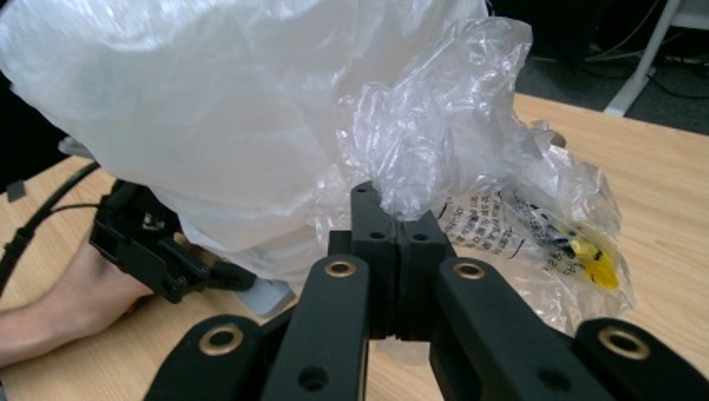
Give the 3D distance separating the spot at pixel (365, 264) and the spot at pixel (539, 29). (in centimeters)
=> It's about 194.2cm.
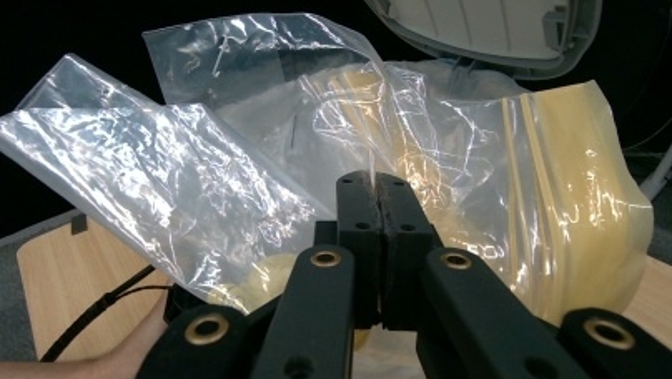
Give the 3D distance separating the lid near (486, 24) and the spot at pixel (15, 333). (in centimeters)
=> It's about 150.7cm.
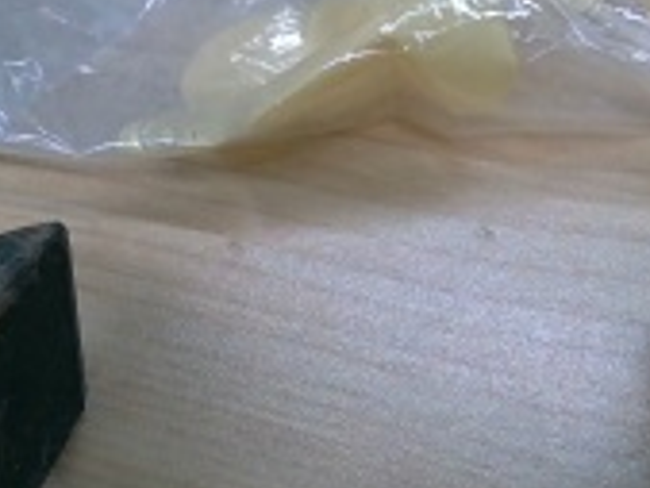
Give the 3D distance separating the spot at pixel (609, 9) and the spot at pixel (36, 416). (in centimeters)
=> It's about 8.3cm.
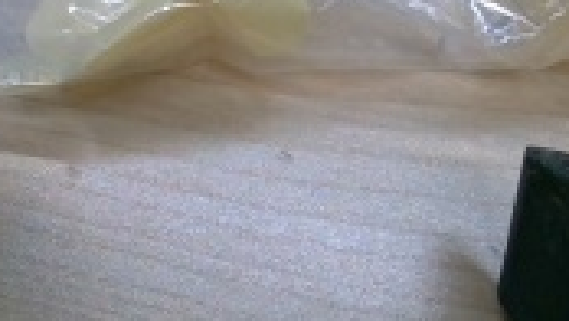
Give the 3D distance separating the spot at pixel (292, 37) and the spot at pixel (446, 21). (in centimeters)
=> It's about 2.4cm.
